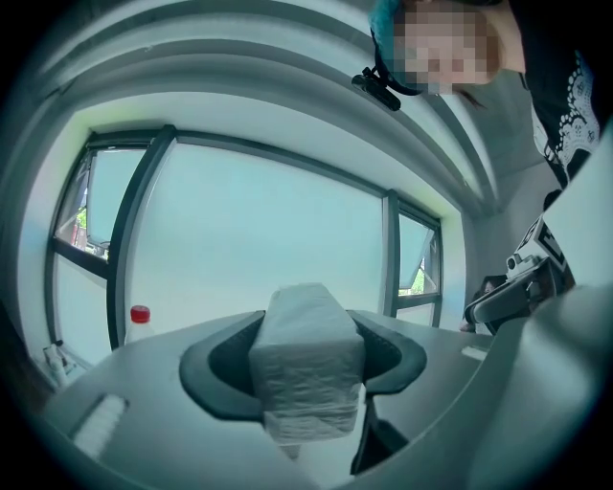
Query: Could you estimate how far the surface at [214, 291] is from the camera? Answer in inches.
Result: 25.1 inches
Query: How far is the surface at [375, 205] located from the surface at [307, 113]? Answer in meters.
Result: 0.858 meters
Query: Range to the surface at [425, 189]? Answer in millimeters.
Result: 922 millimeters
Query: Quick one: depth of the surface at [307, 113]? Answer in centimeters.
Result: 54.8 centimeters
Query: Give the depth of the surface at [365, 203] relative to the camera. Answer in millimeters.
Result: 1072 millimeters
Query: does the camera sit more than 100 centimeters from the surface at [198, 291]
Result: Nope
